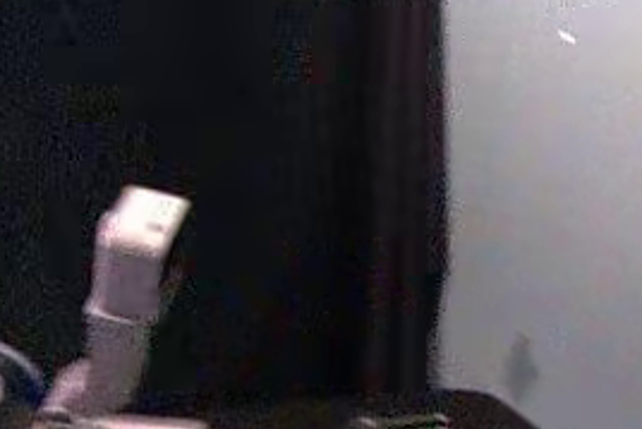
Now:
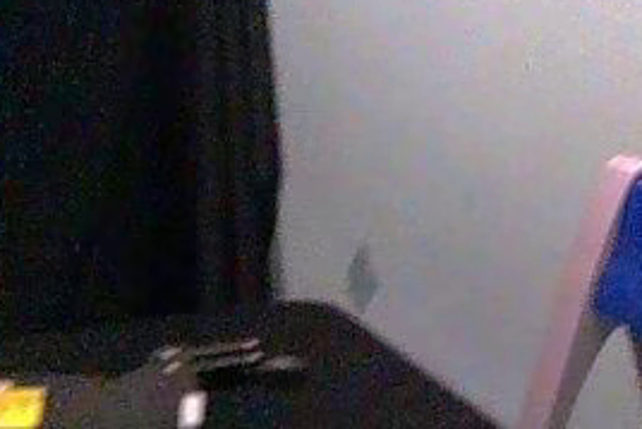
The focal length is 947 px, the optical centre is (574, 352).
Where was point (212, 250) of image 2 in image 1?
[377, 339]
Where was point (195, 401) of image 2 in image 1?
out of view
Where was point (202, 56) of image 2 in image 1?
[381, 159]
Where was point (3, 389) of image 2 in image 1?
out of view
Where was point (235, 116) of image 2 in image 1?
[407, 214]
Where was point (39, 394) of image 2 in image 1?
out of view
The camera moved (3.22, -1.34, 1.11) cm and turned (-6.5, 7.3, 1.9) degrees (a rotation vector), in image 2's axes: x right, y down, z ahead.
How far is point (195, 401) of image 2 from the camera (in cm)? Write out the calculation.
Match in image 1: out of view, so can't triangulate
Depth ≈ 46.6 cm
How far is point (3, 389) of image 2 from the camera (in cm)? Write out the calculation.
Match in image 1: out of view, so can't triangulate
Depth ≈ 44.1 cm
